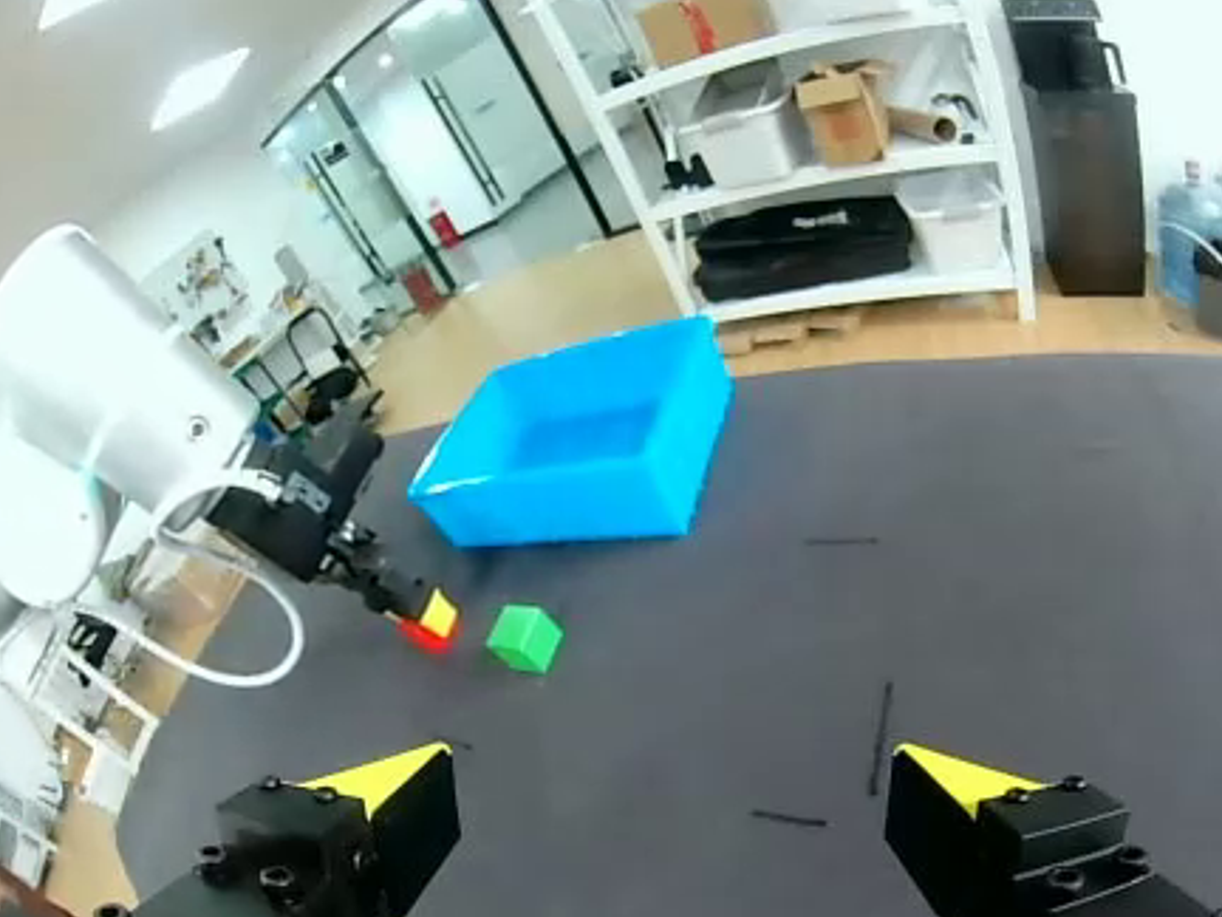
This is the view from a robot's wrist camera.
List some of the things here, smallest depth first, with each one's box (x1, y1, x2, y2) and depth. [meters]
- green cube: [487, 603, 563, 674], 0.351 m
- blue plastic bin: [407, 317, 733, 546], 0.508 m
- cardboard box: [795, 62, 891, 167], 1.202 m
- white storage shelf: [653, 136, 996, 224], 1.264 m
- black bag: [693, 195, 914, 303], 1.744 m
- black office chair: [286, 306, 382, 425], 3.266 m

